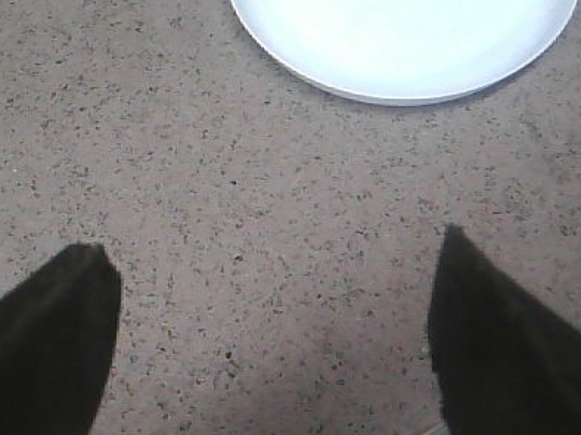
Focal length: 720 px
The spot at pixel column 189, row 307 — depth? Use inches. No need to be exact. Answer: The camera is 12 in from the spot at pixel column 189, row 307.
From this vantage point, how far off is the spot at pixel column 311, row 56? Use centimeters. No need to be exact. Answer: 36 cm from the camera.
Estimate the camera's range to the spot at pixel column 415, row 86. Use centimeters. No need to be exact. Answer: Somewhere near 35 cm.
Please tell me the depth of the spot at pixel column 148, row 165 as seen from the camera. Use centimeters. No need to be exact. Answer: 34 cm.
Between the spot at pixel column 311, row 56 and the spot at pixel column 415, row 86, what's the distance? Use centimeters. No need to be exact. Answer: approx 5 cm
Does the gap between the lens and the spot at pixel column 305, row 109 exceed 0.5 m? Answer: Nope.
